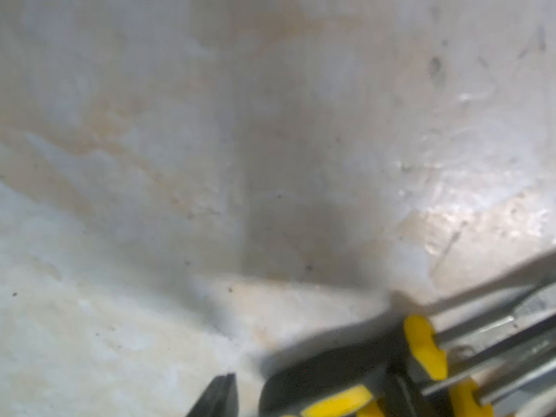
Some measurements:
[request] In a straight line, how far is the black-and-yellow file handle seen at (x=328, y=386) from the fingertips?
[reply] 0.3 centimetres
